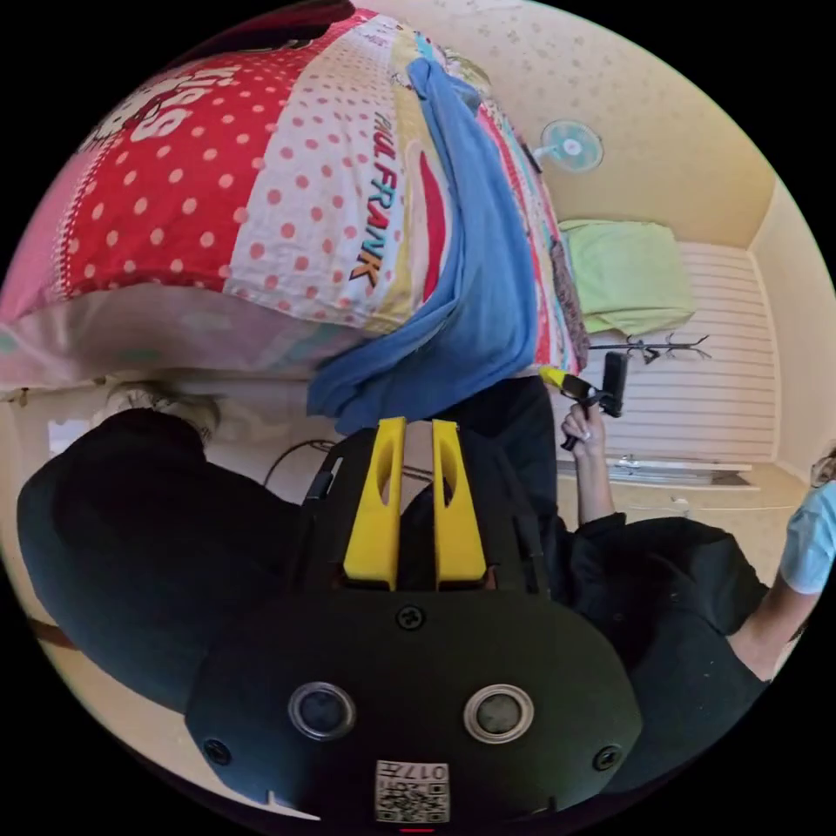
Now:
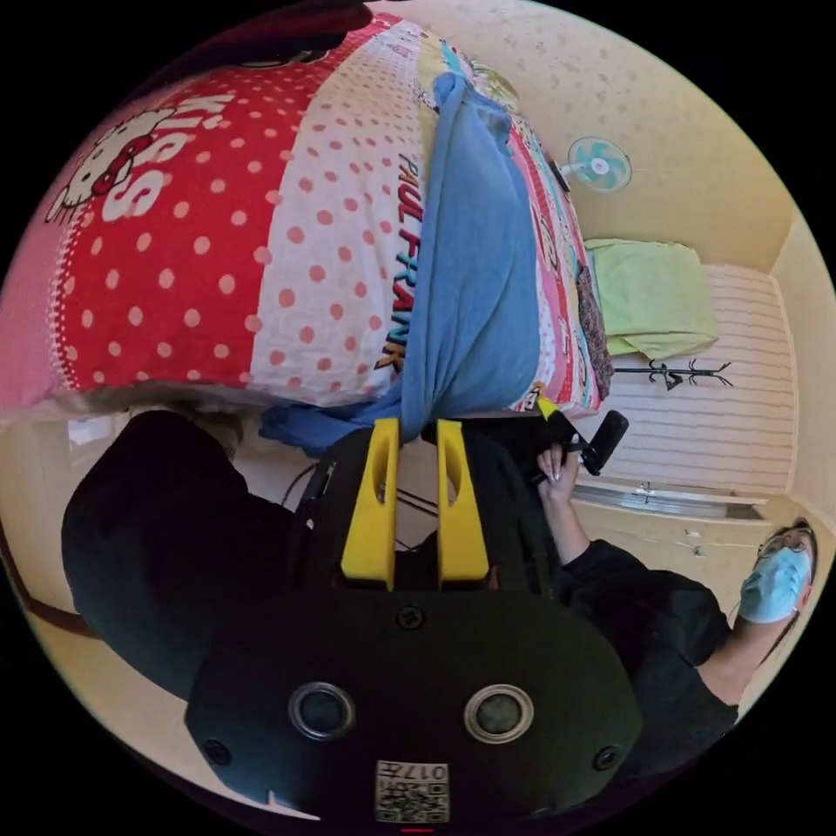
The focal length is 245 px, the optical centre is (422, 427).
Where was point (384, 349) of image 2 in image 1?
[359, 258]
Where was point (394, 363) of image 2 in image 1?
[369, 274]
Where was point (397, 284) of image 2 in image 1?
[371, 203]
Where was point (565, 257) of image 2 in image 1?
[538, 229]
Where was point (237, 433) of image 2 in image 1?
[214, 414]
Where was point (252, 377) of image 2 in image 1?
[230, 271]
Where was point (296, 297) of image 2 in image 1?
[281, 199]
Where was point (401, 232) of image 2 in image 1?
[376, 164]
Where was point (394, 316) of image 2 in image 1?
[368, 229]
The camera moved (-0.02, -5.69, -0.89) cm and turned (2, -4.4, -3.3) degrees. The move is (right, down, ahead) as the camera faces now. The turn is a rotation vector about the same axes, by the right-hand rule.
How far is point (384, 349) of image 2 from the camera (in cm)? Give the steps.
In image 1: (359, 258)
Lens distortion: too large to triangulate
Depth by eye ≈ 14.7 cm
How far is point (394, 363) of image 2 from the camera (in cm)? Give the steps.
In image 1: (369, 274)
Lens distortion: too large to triangulate
Depth by eye ≈ 15.9 cm
